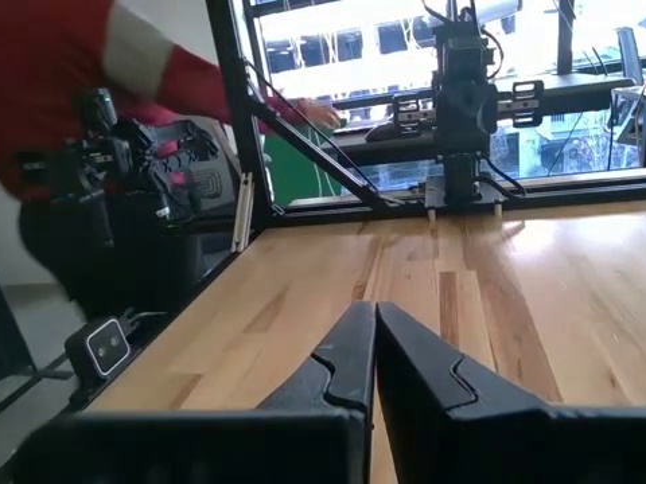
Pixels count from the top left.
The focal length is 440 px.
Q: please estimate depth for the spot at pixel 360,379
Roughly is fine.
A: 0.07 metres.
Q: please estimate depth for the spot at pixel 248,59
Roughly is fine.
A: 0.74 metres.
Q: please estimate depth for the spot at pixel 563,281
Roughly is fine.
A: 0.47 metres.
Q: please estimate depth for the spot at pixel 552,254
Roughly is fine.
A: 0.53 metres.
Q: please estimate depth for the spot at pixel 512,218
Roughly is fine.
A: 0.67 metres.
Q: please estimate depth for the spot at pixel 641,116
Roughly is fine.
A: 2.30 metres.
